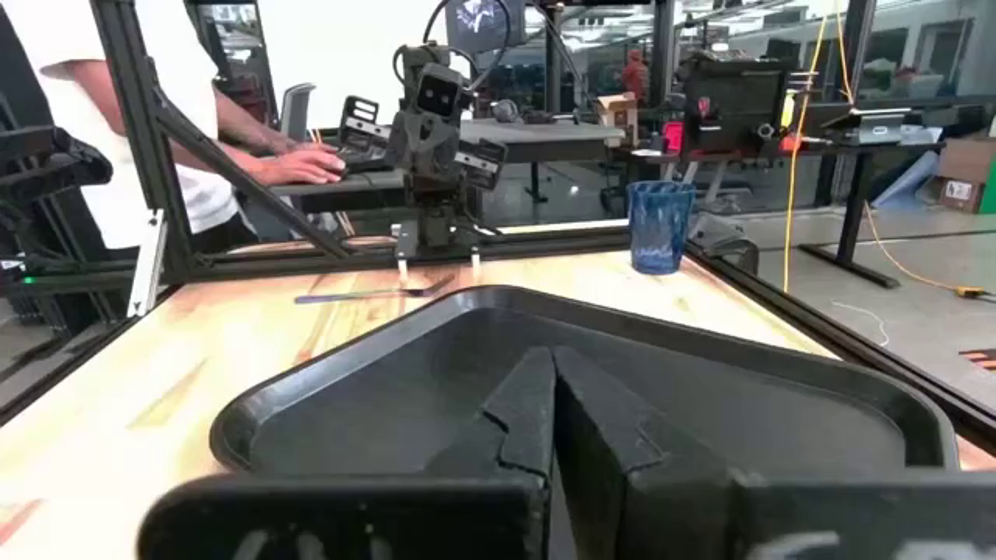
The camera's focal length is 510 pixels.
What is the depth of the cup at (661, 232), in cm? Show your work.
Real size ≈ 12.5 cm
Opposite edges: (661, 181), (661, 274)
Size in the image = 274 - 181 = 93 px
Distance from the camera = focal length × real size / size in the image = 510 × 12.5 / 93 = 68.5 cm
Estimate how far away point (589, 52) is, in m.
3.434
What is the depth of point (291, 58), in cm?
298.6
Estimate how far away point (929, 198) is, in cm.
400.4
